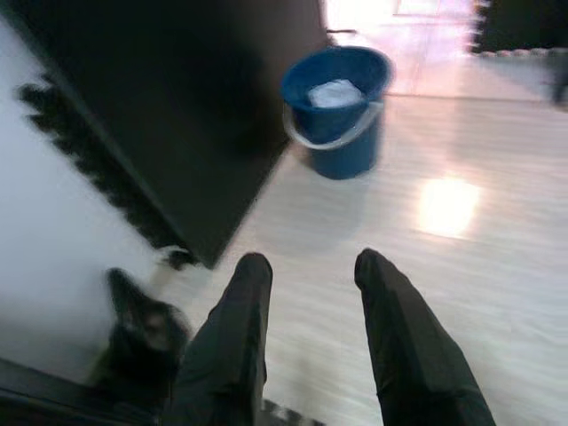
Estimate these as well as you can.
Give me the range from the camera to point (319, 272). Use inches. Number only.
34.9
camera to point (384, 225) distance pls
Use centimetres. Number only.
92.7
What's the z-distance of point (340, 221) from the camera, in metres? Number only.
0.968
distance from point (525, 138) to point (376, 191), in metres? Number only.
0.445
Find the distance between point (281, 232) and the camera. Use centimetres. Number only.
99.0
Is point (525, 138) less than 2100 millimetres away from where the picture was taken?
Yes
